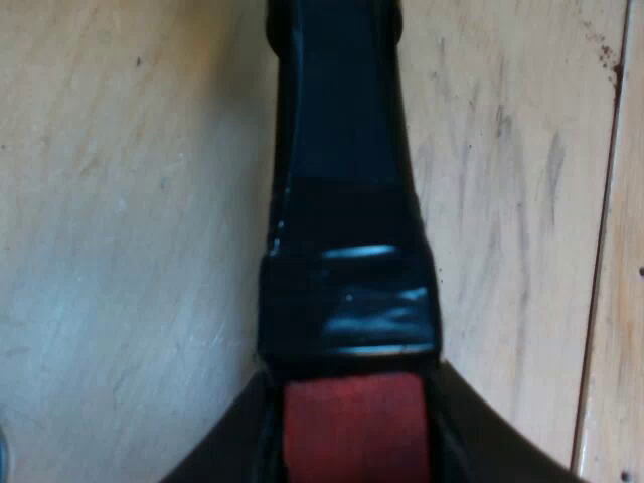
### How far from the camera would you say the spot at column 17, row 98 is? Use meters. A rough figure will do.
0.21

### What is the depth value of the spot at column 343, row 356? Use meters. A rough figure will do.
0.09

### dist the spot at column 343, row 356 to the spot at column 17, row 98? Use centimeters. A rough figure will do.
18

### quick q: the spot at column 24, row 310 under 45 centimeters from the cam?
Yes.

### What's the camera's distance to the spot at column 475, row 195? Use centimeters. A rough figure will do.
22

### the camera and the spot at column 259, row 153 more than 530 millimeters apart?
No.

